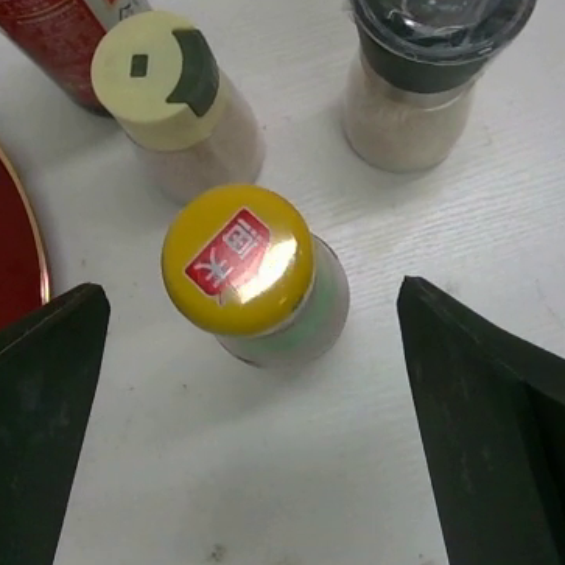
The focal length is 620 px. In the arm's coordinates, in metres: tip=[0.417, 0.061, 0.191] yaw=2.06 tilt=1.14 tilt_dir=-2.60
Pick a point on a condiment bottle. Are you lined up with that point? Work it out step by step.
Condiment bottle: at (249, 276)
Spot straight below the gripper: (251, 295)
Offset right in the picture: about 0.003 m
Offset up in the picture: about 0.001 m
Picture right, in the arm's axes = (cos(yaw), sin(yaw)) = (cos(2.06), sin(2.06)) = (-0.470, 0.883)
Picture up, in the arm's axes = (-sin(yaw), cos(yaw)) = (-0.883, -0.470)
Move = offset right * picture right + offset up * picture up = 0.003 * (-0.470, 0.883) + 0.001 * (-0.883, -0.470) = (-0.002, 0.002) m
Goal = tip + move = (0.417, 0.061) + (-0.002, 0.002) = (0.415, 0.063) m
Distance to move = sqrt((-0.002)^2 + 0.002^2) = 0.003 m
Lined up (within 0.02 m)? 0.003 < 0.02, so yes
